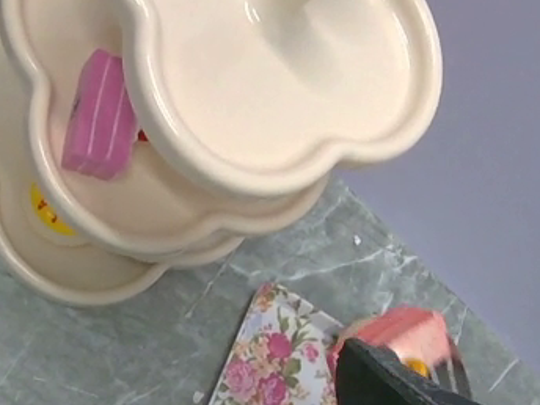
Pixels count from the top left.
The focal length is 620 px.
Looking through the camera, the pink cake @ x=99, y=140 is about 343mm away.
The side of the gripper that the pink cake @ x=99, y=140 is on is the left.
